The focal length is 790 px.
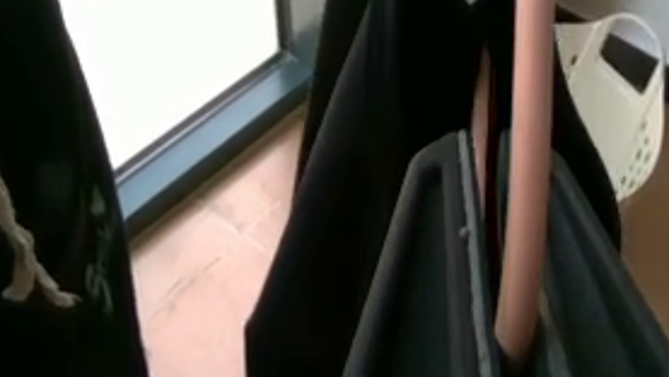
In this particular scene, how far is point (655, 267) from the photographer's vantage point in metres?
1.34

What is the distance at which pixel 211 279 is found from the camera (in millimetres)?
1395

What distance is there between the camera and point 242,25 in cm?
152.5

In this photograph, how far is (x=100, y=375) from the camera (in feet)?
1.57

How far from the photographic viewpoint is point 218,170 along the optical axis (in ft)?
5.05

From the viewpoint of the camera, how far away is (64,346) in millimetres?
432

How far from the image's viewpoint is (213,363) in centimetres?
129.0

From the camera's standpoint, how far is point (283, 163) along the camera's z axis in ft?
5.04

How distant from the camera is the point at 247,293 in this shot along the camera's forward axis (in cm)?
136.5
